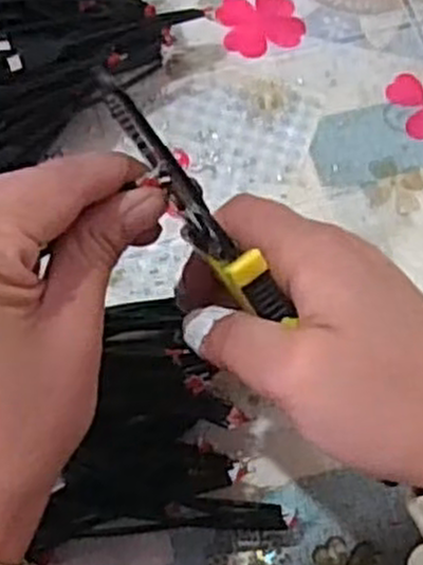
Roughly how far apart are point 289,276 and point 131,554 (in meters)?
0.15

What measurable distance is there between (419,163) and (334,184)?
0.155 feet

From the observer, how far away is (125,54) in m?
0.41

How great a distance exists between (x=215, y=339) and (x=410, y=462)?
0.243ft

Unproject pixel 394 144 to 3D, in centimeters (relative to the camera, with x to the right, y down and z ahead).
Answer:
(9.5, -7.2, 43.5)

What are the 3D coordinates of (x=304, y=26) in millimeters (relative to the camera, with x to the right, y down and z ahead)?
(51, -142, 465)

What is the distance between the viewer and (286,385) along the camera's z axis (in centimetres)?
24.9

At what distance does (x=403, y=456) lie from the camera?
0.805 ft

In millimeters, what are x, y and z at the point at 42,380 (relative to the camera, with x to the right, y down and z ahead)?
(-47, 28, 235)

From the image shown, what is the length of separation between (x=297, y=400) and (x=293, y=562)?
0.432 ft

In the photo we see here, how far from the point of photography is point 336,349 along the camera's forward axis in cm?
24.6

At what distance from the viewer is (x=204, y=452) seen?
1.132 ft

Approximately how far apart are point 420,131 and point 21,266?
0.28 metres

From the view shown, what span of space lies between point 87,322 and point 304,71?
25.3 centimetres

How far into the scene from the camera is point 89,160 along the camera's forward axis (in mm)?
256

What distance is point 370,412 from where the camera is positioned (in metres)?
0.24

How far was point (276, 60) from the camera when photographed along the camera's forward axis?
0.45 meters

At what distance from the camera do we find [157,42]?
16.63 inches
